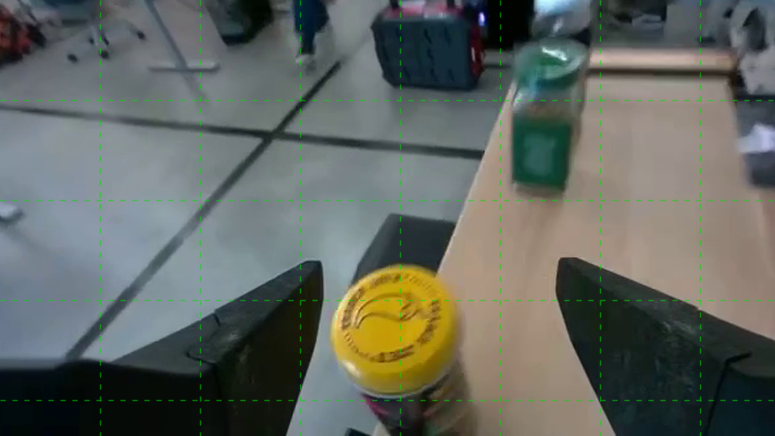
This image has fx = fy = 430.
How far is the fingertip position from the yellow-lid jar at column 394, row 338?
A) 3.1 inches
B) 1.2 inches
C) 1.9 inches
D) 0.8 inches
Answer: C
